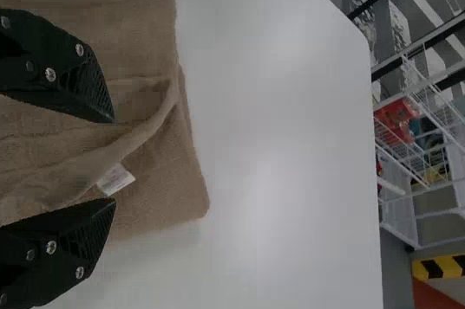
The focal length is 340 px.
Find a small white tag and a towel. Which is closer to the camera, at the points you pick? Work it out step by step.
Small white tag: pixel (118, 177), depth ≈ 31.3 cm
Towel: pixel (44, 158), depth ≈ 27.9 cm
Comparison: 27.9 < 31.3
Answer: towel
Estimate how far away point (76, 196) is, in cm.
27.9
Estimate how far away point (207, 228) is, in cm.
36.1
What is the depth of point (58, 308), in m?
0.257
